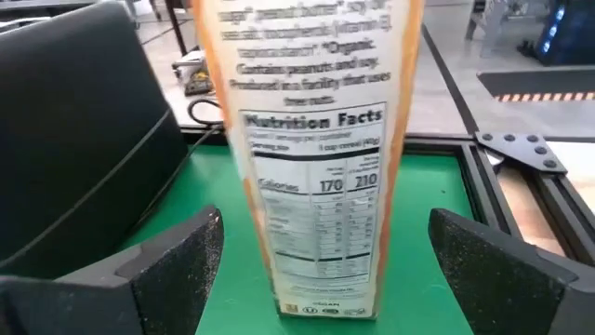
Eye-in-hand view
**What's farther from the viewpoint: the surface at (x=33, y=120) or the surface at (x=92, y=39)? Answer in a sentence.**
In terms of distance to the camera, between the surface at (x=33, y=120) and the surface at (x=92, y=39) the larger belongs to the surface at (x=92, y=39).

**In this picture, how far from the camera is the surface at (x=183, y=217)? Tell me briefly.**
The depth of the surface at (x=183, y=217) is 11.1 inches.

**Figure out whether the surface at (x=492, y=66) or the surface at (x=276, y=236) is nearer the camera. Answer in a sentence.**
From the camera's viewpoint, the closer of the surface at (x=276, y=236) and the surface at (x=492, y=66) is the surface at (x=276, y=236).

**Which is nearer to us in this shot, the surface at (x=500, y=245) or the surface at (x=457, y=99)? Answer in a sentence.**
Between the surface at (x=500, y=245) and the surface at (x=457, y=99), the one more in the foreground is the surface at (x=500, y=245).

**How far apart are the surface at (x=492, y=66) and the surface at (x=33, y=120) in real space, point to point? Answer in a sentence.**
A straight line from the surface at (x=492, y=66) to the surface at (x=33, y=120) would be 124.2 inches long.

